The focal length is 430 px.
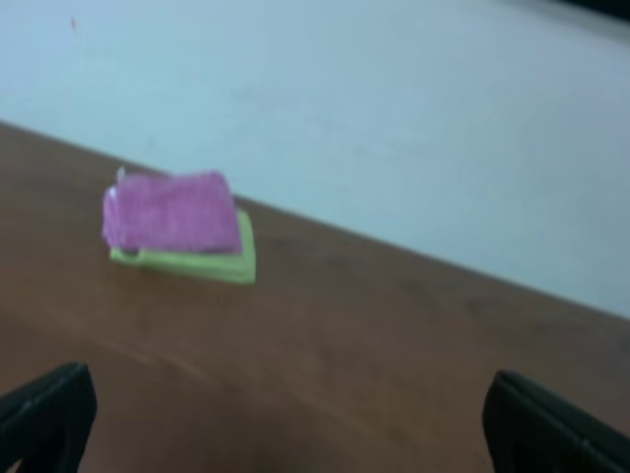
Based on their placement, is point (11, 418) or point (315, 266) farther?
point (315, 266)

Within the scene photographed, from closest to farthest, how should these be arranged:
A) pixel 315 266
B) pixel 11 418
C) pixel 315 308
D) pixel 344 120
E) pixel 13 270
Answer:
pixel 11 418
pixel 13 270
pixel 315 308
pixel 315 266
pixel 344 120

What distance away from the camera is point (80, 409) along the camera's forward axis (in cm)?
8.7

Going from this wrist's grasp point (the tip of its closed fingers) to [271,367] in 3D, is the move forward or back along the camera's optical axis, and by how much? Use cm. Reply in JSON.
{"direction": "forward", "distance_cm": 32.6}

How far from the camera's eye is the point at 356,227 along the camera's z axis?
0.73 meters

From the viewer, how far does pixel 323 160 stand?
679mm

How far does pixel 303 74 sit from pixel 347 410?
0.46 metres

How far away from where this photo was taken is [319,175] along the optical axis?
68.9 cm

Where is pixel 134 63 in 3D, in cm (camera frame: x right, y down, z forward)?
(-27.5, -26.3, 62.8)

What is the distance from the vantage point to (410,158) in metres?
0.67

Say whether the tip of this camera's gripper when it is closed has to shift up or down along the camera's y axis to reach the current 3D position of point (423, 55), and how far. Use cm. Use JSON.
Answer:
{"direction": "up", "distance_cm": 28.5}

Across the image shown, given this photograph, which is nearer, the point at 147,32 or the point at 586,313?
the point at 147,32

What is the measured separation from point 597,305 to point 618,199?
196 millimetres

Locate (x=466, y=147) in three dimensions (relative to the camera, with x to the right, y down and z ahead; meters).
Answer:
(0.226, -0.133, 0.655)

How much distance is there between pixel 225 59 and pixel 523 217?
52.2 cm

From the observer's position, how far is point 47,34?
61.6 centimetres

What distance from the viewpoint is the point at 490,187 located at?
2.231ft

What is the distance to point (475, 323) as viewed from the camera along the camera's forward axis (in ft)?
1.94

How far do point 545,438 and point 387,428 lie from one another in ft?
1.18

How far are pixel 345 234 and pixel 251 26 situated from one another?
1.105 feet

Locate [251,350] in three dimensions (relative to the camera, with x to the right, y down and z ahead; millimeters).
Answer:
(-66, 115, 431)

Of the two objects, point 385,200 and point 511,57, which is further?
point 385,200

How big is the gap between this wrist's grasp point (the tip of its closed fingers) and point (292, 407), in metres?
0.32

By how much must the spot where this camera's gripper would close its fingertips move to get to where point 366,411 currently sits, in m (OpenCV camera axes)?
(0.056, 0.135, 0.318)

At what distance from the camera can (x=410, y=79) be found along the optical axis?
0.62 meters

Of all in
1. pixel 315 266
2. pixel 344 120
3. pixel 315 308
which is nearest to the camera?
pixel 315 308
